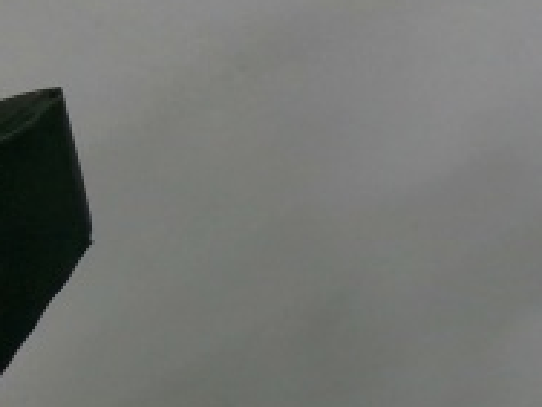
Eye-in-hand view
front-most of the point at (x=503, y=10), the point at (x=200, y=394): point at (x=200, y=394)
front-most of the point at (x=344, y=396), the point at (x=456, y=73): point at (x=344, y=396)
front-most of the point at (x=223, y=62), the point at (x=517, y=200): point at (x=517, y=200)
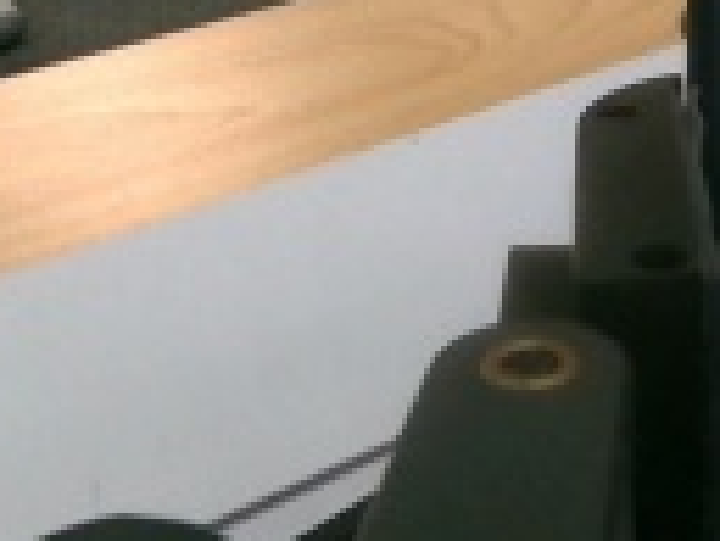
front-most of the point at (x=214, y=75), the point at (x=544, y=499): point at (x=544, y=499)
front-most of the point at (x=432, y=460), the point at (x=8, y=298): point at (x=432, y=460)
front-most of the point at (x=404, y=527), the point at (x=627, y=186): point at (x=404, y=527)
